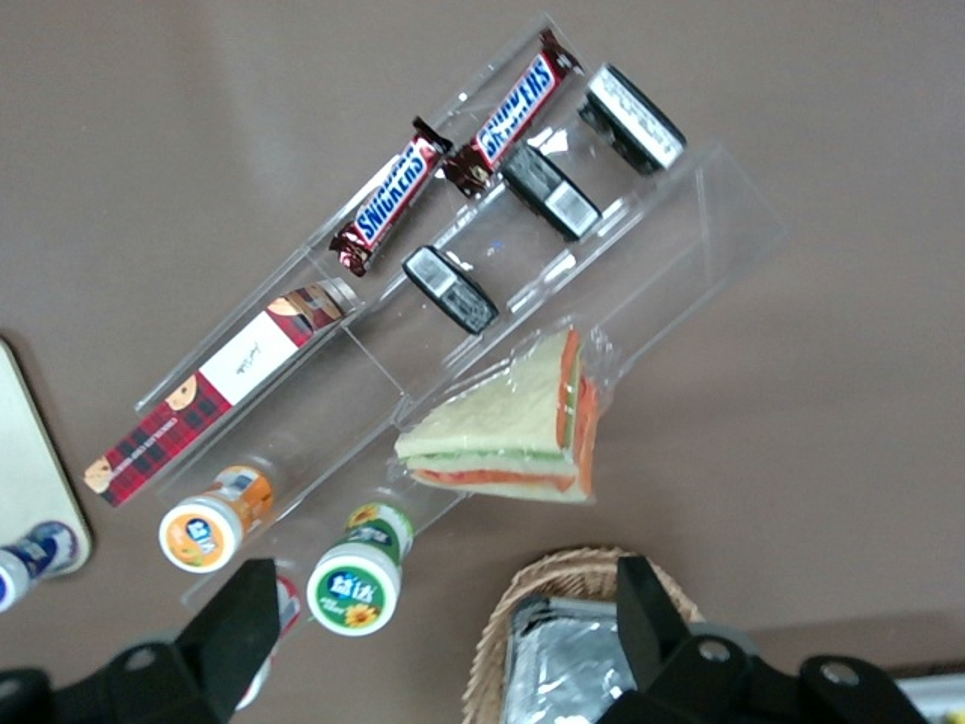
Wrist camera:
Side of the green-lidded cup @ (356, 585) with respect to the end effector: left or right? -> Confirmed: left.
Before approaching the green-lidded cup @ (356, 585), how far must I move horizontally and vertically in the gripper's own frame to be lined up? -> It's 7.2 cm to the left and 10.8 cm down in the gripper's frame.
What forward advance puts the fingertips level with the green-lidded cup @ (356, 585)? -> 18.7 cm from the fingertips.
